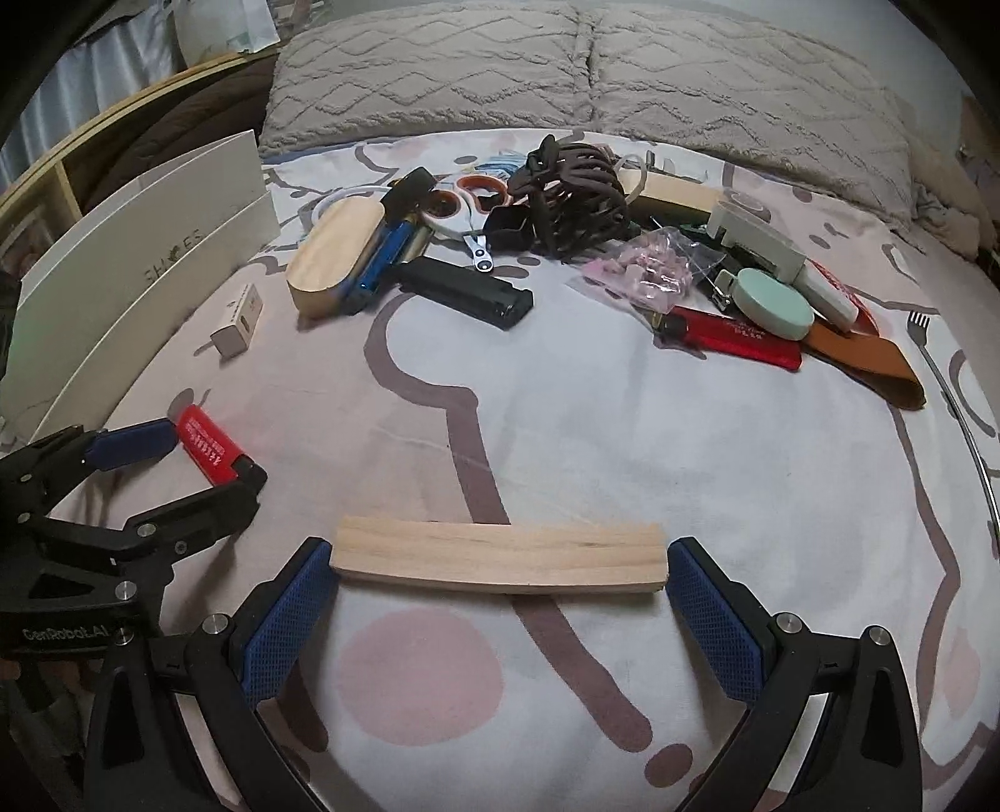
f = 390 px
Can the hand, opened 0.9 cm, get around the pale wooden block at (500, 555)? Return a boolean. -> false
